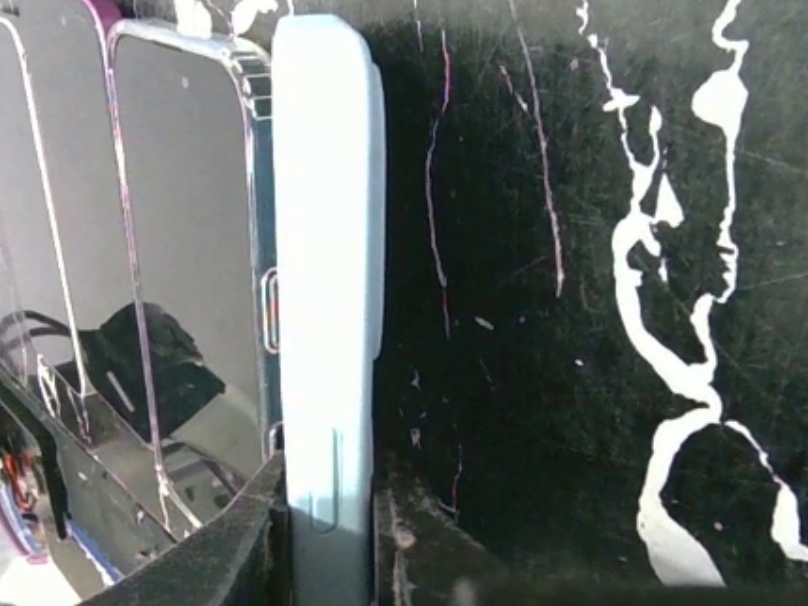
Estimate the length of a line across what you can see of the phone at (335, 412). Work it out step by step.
True size: about 1.2 cm
Edges: (284, 413), (372, 412)
Apparent size = sqrt((372 - 284)^2 + (413 - 412)^2) = 88 px
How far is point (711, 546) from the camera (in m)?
0.122
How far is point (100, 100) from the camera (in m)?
0.229
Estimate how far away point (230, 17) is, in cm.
18.5
